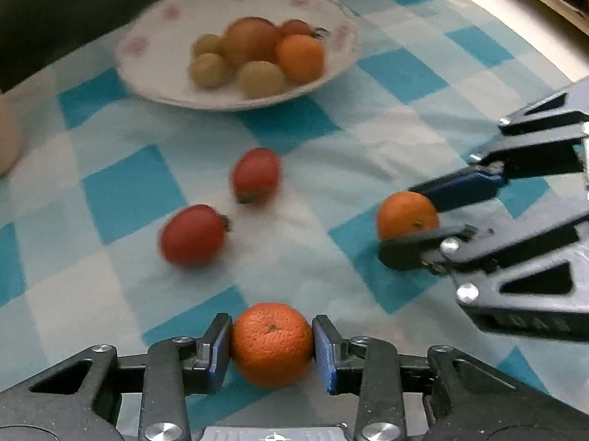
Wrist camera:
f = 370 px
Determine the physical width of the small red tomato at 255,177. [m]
0.03 m.
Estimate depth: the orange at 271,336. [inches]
5 in.
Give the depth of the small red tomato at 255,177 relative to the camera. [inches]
8 in.
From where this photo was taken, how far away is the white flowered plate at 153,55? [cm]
25 cm.
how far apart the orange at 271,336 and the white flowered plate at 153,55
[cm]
23 cm.
